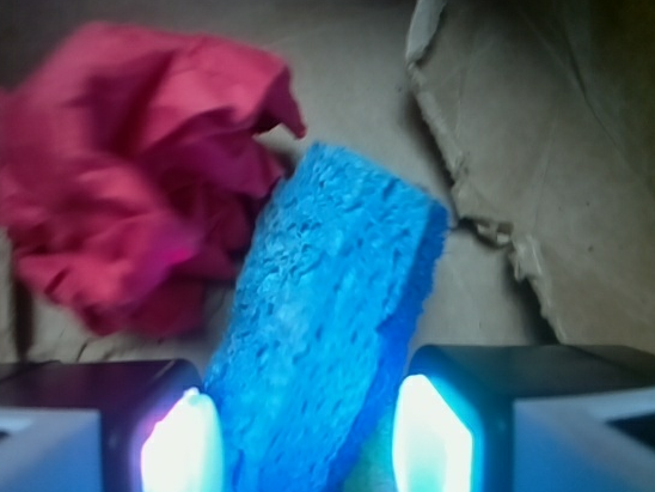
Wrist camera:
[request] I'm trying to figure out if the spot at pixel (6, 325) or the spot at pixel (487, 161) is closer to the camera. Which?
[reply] The spot at pixel (6, 325).
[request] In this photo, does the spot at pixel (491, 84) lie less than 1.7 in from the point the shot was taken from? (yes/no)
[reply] No.
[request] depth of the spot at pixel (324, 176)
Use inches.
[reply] 3 in.
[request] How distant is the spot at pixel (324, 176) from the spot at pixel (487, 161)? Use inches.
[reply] 2 in.
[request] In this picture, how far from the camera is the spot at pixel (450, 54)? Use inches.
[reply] 4 in.
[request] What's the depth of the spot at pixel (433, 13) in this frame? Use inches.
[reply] 4 in.
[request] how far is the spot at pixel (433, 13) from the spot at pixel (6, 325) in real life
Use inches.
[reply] 5 in.
